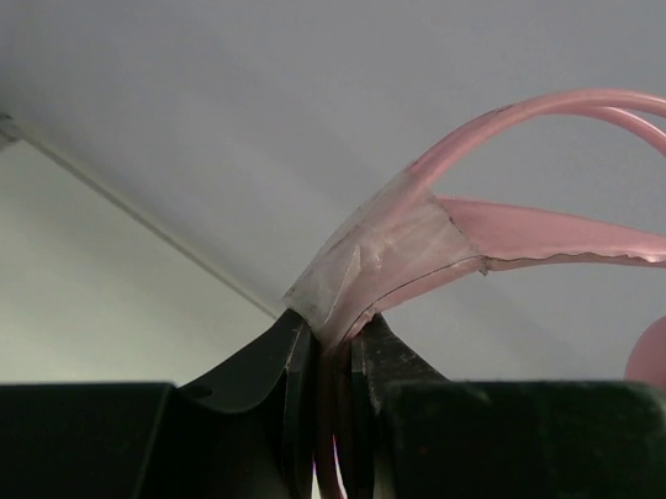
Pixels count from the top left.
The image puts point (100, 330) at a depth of 580 mm.
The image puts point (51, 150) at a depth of 673 mm.
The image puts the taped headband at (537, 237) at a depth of 121 mm.
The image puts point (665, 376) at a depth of 180 mm.
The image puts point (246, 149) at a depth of 618 mm.
